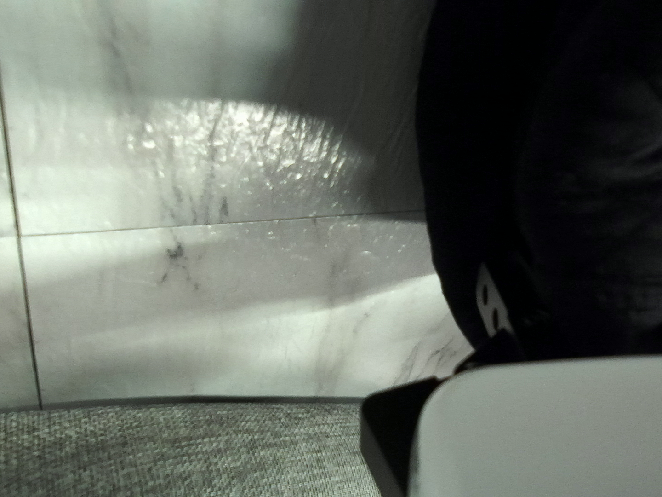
far object the spot at 132,118 vs the spot at 385,148 - The spot at 385,148.
depth to the spot at 286,297 - 198 mm.
spatial distance the spot at 14,212 to the spot at 385,148 - 112 mm.
depth of the spot at 446,237 - 139 mm.
distance between the spot at 286,297 and the spot at 596,215 - 129 mm.
depth reading for the spot at 14,212 - 128 mm.
